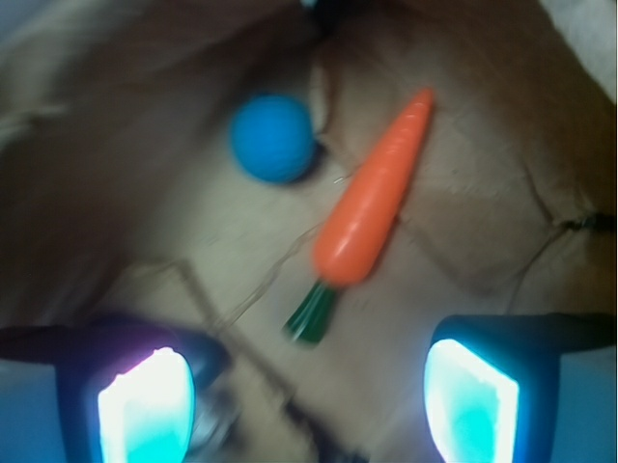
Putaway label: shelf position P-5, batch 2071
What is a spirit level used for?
It is used to check whether a surface is perfectly horizontal or vertical.

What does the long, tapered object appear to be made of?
Smooth, shiny plastic

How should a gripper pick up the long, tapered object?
Close gently across its thicker middle, with the jaws on either side of its long axis.

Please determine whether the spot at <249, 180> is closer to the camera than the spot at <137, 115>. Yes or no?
no

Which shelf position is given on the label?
P-5

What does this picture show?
A toy carrot and a blue ball lie on a creased brownish surface, with two brightly glowing gripper fingers at the bottom edge.

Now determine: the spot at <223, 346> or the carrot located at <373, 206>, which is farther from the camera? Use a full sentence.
Comparing the spot at <223, 346> with the carrot located at <373, 206>, the object at greater depth is the spot at <223, 346>.

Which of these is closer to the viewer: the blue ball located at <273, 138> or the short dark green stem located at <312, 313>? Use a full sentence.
When the blue ball located at <273, 138> and the short dark green stem located at <312, 313> are compared by distance to the camera, the closer is the blue ball.

